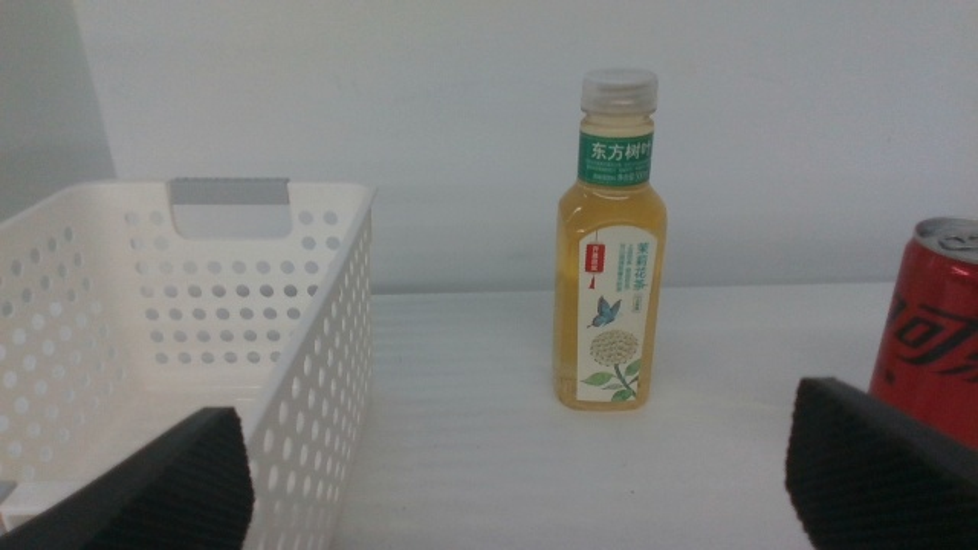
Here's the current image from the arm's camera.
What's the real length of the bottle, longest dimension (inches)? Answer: Approximately 7.9 inches.
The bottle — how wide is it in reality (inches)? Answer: Something like 2.3 inches.
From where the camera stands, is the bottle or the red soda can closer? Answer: The red soda can is in front.
